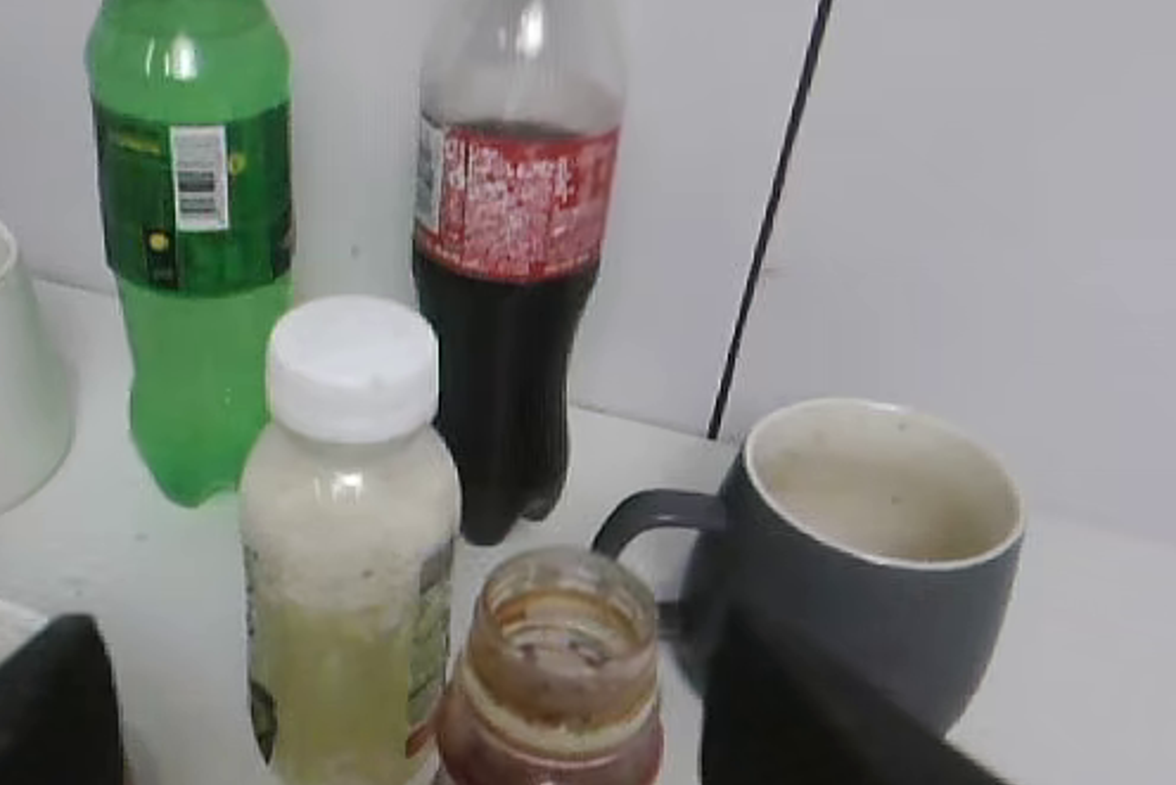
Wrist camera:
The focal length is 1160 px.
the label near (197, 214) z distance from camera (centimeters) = 35.2
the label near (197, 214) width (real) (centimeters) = 5.7
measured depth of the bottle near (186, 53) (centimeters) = 33.0
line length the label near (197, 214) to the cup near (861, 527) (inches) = 8.9
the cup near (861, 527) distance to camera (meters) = 0.364
